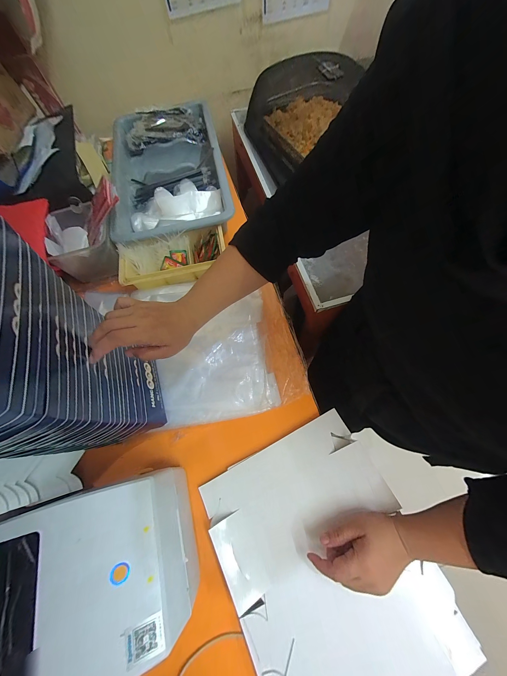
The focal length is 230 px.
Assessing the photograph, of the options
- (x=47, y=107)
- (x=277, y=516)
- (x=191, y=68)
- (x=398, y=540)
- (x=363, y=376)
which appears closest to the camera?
(x=398, y=540)

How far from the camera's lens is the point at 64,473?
13.16 inches

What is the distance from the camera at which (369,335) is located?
1.516ft

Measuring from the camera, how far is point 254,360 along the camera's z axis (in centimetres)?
46.3

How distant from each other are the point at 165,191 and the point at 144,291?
0.784 feet

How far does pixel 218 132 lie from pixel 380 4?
0.60 metres

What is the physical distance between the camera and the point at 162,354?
33.5 centimetres

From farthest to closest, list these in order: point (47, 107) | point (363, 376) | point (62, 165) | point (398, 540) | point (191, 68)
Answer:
1. point (191, 68)
2. point (47, 107)
3. point (62, 165)
4. point (363, 376)
5. point (398, 540)

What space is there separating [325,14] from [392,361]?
1.09 m

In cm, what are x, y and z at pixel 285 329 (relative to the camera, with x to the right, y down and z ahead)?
(6.5, -1.7, 48.3)

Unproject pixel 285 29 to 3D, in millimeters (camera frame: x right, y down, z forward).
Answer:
(99, -955, 725)

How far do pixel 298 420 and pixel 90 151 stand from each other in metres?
0.81

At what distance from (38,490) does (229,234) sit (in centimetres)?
65.3

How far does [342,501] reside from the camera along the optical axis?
0.38 m

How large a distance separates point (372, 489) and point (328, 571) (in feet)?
0.42

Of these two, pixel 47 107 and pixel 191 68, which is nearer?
pixel 47 107

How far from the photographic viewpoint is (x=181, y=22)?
66.0 centimetres

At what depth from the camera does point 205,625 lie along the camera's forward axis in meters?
0.38

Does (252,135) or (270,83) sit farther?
(252,135)

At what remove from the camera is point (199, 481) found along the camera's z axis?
40.6cm

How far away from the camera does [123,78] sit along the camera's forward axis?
73.1cm

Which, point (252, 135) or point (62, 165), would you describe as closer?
point (62, 165)

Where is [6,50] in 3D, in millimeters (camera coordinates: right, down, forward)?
(-557, -647, 528)
